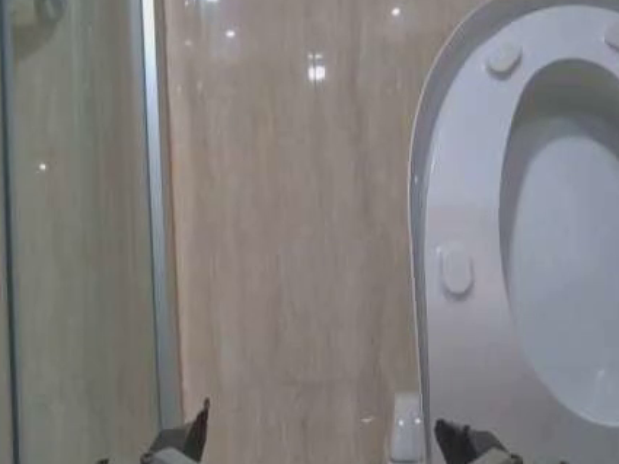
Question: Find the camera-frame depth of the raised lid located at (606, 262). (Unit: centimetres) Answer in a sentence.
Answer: In camera coordinates, the raised lid located at (606, 262) has a depth of 53.7cm.

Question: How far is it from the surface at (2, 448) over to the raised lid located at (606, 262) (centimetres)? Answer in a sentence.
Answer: The real-world distance between the surface at (2, 448) and the raised lid located at (606, 262) is approximately 65.6cm.

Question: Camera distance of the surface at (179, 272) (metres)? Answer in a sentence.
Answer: In this image, the depth of the surface at (179, 272) is roughly 0.858m.

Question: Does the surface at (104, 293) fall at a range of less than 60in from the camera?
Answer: Yes.

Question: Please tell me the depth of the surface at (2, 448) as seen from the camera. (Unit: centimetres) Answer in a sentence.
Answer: In camera coordinates, the surface at (2, 448) has a depth of 43.3cm.

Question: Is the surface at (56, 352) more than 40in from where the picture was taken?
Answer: No.

